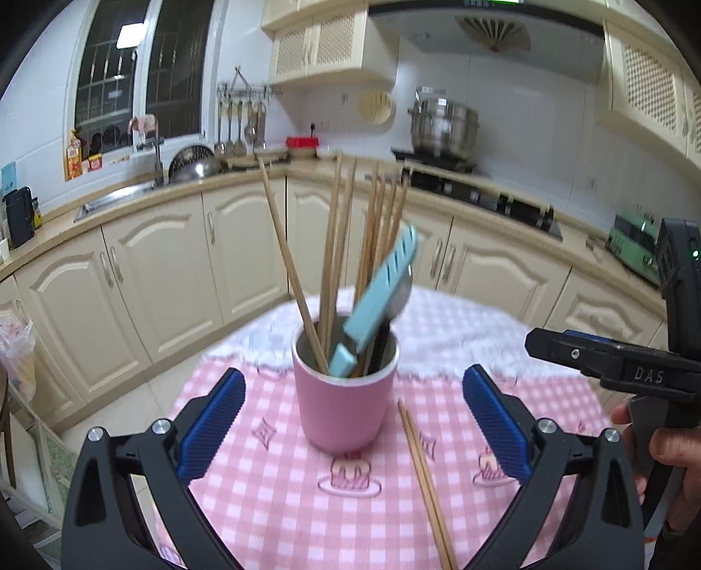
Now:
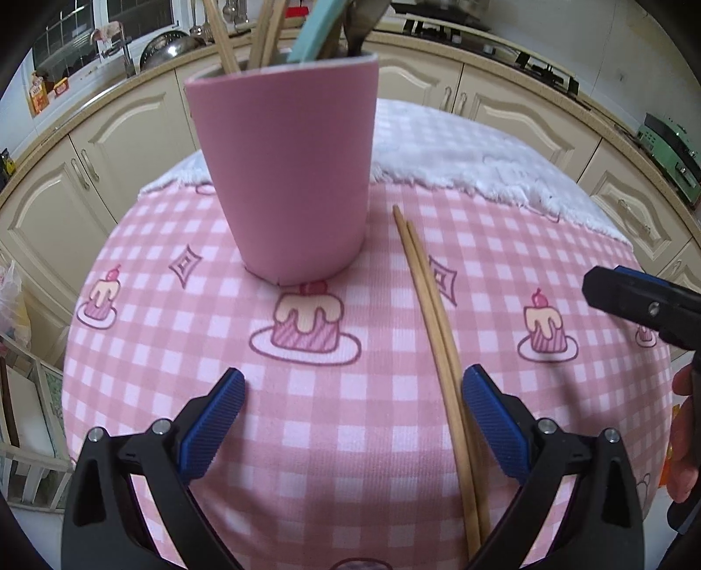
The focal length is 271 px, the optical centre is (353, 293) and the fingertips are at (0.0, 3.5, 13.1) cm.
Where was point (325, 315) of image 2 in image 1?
[360, 470]
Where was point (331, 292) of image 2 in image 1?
[363, 457]
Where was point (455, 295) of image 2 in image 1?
[434, 455]
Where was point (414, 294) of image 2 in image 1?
[410, 456]
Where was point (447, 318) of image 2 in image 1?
[428, 469]
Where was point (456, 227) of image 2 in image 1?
[437, 409]
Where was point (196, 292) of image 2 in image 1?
[277, 453]
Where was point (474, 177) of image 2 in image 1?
[453, 367]
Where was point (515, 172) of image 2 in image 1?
[486, 350]
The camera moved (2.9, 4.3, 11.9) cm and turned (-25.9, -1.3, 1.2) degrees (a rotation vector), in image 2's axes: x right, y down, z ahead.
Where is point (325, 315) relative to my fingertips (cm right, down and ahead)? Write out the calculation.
Match in image 1: (360, 470)
Lens distortion: large, but it has little effect on this depth
Corrected for the turn = (360, 470) rotated by (25.9, 1.3, -1.2) degrees = (367, 327)
Disparity in x = 367 − 325 = 42 px
Pixels from centre = 367 − 353 = 14 px
Depth = (focal length × move right − pixels from centre × move ahead) ÷ disparity = (271 × 2.9 − 14 × 11.9) ÷ 42 = (785.9 − 166.6) ÷ 42 = 619.3 ÷ 42 = 14.7 cm
Right of the camera = (x − centre x) × depth ÷ focal length = (325 − 353) × 14.7 ÷ 271 = -1.5 cm
Down from the camera = (y − centre y) × depth ÷ focal length = (315 − 293) × 14.7 ÷ 271 = 1.2 cm
Offset = (right, down, depth) − fingertips = (-1.5, 1.2, 14.7) − (0.0, 3.5, 13.1) = (-1.5, -2.3, 1.6) cm
If I closed now, would that point be between the fingertips? no
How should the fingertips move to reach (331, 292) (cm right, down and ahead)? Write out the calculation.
Match in image 1: (363, 457)
Lens distortion: too large to triangulate
Depth by eye ≈ 14.5 cm
Right of the camera = (x − centre x) × depth ÷ focal length = (331 − 353) × 14.5 ÷ 271 = -1.2 cm
Down from the camera = (y − centre y) × depth ÷ focal length = (292 − 293) × 14.5 ÷ 271 = -0.1 cm
Offset = (right, down, depth) − fingertips = (-1.2, -0.1, 14.5) − (0.0, 3.5, 13.1) = (-1.2, -3.6, 1.4) cm
If I closed now, would that point be between the fingertips? no
